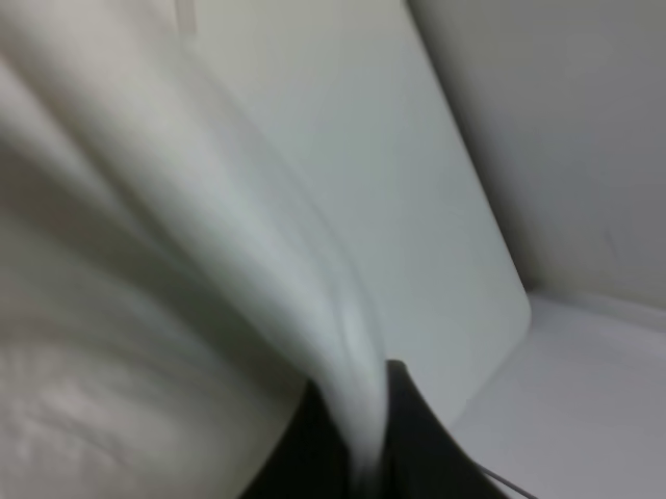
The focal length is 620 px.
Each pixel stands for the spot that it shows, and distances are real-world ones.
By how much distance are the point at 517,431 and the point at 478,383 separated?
5.9 cm

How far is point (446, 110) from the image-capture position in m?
0.522

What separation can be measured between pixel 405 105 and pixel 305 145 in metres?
0.103

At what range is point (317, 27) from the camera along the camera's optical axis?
431mm

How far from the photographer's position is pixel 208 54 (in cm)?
38.1

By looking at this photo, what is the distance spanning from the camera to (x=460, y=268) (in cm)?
55.6

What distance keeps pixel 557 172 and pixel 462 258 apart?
106 millimetres

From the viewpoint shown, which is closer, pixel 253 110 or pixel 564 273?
pixel 253 110

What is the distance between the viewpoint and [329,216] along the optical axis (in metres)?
0.453

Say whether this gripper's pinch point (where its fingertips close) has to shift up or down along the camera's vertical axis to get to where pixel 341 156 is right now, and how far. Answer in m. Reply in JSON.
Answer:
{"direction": "up", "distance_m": 0.101}

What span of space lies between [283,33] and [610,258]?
1.125ft

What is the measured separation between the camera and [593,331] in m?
0.599

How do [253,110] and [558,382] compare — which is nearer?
[253,110]

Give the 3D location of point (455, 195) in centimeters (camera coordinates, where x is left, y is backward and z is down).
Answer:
(-10.7, -54.0, -5.0)

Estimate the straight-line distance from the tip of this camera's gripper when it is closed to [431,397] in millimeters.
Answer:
457

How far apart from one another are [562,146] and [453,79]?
0.104 metres

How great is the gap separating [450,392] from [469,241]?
139mm

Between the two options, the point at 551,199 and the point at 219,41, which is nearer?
the point at 219,41

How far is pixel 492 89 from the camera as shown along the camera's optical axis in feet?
1.661

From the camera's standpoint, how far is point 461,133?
568mm

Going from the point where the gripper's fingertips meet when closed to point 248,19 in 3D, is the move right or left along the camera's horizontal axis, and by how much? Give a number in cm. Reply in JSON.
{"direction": "left", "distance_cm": 5.7}

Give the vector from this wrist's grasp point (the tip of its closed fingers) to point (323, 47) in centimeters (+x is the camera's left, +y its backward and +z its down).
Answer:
(1.0, -31.6, -17.3)

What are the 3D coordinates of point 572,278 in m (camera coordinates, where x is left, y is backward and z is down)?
(-0.233, -0.607, 0.023)

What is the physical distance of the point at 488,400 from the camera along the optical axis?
595mm

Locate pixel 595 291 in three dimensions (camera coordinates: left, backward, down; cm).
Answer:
(-25.1, -59.9, 3.6)
